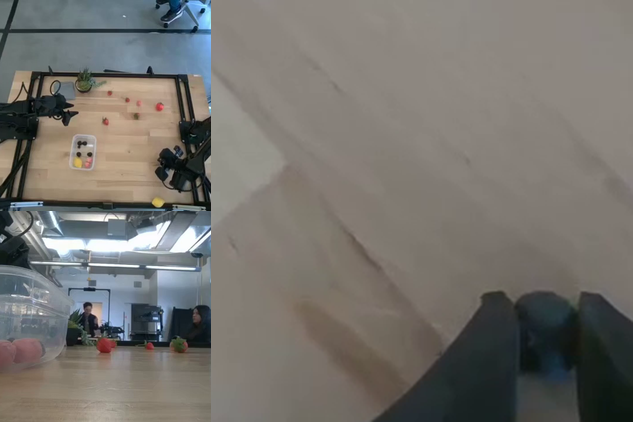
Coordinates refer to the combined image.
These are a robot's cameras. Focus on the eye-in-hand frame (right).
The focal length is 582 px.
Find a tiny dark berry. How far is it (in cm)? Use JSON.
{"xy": [542, 314], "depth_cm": 10.6}
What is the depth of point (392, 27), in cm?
12.3
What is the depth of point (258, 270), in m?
0.116
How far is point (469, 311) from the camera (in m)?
0.113
